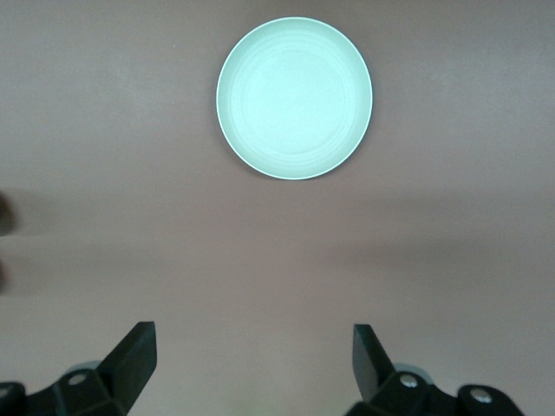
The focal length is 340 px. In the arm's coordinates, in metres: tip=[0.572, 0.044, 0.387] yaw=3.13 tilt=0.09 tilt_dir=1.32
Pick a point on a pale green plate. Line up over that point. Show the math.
Pale green plate: pixel (293, 95)
Where the gripper would land: (275, 196)
Offset right in the image ≈ 0.029 m
Offset up in the image ≈ 0.155 m
Image right, in the arm's axes = (cos(yaw), sin(yaw)) = (cos(3.13), sin(3.13)) = (-1.000, 0.012)
Image up, in the arm's axes = (-sin(yaw), cos(yaw)) = (-0.012, -1.000)
Move = offset right × image right + offset up × image up = 0.029 × (-1.000, 0.012) + 0.155 × (-0.012, -1.000) = (-0.031, -0.155) m
New position = tip + move = (0.572, 0.044) + (-0.031, -0.155) = (0.541, -0.111) m
Distance to move = √((-0.031)² + (-0.155)²) = 0.158 m
Lined up already (within 0.02 m)? 0.158 ≥ 0.02, so no
